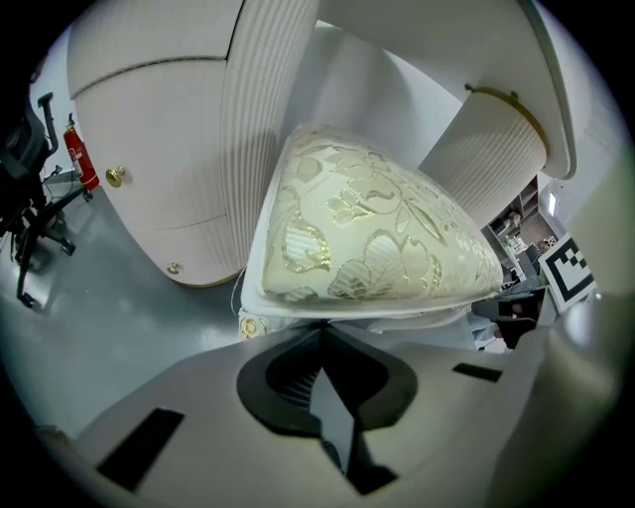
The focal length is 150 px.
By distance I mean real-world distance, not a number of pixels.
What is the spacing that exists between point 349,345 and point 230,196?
292mm

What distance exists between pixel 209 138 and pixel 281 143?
0.486ft

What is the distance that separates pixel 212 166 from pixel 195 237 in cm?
13.8

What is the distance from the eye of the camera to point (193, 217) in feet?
0.697

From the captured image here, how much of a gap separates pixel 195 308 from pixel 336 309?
0.438 meters

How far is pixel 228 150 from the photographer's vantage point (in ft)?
0.598

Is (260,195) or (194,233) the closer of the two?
(194,233)

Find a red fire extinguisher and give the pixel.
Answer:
(81, 158)

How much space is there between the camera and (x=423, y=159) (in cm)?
35.6

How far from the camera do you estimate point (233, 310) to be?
363 mm

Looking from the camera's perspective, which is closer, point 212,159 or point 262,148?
point 212,159

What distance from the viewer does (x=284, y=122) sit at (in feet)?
0.795

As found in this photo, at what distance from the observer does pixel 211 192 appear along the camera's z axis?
8.37 inches

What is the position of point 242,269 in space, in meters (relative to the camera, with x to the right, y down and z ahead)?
(-0.221, 0.049, 0.411)

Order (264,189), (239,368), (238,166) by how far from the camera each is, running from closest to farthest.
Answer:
(239,368) < (238,166) < (264,189)

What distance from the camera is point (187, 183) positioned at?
0.174 metres

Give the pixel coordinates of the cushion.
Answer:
(368, 238)

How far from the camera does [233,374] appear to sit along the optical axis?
5.1 cm

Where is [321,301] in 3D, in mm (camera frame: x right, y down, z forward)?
(2, 26, 78)
